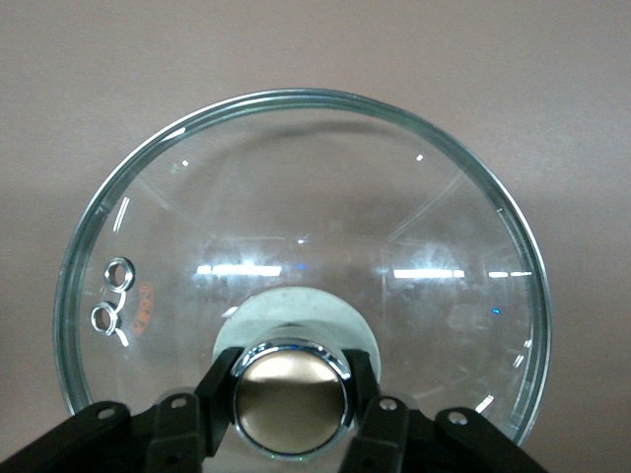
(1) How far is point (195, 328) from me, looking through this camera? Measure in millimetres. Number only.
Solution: 215
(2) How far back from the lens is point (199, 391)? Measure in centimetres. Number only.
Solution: 12.4
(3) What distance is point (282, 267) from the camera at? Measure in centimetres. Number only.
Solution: 21.4
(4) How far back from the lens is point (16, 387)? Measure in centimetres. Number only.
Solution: 25.5
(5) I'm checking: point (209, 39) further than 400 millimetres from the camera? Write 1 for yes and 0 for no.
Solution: 0
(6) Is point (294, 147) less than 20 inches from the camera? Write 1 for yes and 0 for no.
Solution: 1
